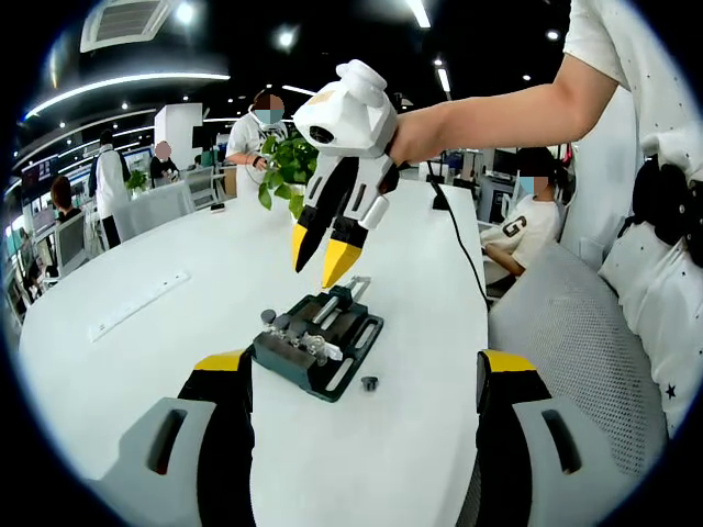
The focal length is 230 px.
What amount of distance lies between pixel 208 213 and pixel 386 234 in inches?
32.15

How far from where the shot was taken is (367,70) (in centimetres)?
14.1

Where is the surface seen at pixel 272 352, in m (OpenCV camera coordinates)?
(-0.095, 0.106, 0.221)

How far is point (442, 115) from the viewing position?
0.193 m

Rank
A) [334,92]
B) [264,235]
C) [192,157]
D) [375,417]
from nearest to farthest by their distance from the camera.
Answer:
[334,92], [375,417], [264,235], [192,157]

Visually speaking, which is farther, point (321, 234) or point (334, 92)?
point (321, 234)

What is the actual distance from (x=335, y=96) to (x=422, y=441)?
1.051 ft

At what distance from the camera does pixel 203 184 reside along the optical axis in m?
2.510

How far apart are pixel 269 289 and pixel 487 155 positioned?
5.307 meters

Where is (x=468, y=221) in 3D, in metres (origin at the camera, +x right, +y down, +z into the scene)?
(0.410, -0.128, 0.818)

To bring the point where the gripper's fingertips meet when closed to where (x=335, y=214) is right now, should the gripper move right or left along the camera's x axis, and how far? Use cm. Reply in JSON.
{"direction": "left", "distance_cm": 3.0}

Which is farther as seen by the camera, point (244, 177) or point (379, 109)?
point (244, 177)

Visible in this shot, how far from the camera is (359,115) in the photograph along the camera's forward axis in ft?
0.535

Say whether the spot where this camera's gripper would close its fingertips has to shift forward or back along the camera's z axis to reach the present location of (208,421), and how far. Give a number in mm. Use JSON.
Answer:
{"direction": "back", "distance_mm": 72}

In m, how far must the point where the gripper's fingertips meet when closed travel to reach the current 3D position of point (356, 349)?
0.174

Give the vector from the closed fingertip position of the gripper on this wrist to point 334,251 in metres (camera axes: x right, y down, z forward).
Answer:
(-0.028, -0.061, 0.094)

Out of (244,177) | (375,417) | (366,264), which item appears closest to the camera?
(375,417)

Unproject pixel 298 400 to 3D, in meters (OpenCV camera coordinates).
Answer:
(-0.069, 0.159, 0.211)

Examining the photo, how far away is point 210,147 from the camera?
2.958m

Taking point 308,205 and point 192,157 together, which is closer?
point 308,205

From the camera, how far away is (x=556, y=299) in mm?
217

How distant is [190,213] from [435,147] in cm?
116.6

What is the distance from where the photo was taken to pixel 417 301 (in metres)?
0.385

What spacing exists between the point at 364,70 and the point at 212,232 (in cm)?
73.8

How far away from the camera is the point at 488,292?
1.032m

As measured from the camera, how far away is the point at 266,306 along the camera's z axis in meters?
0.356

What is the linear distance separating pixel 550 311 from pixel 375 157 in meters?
0.281
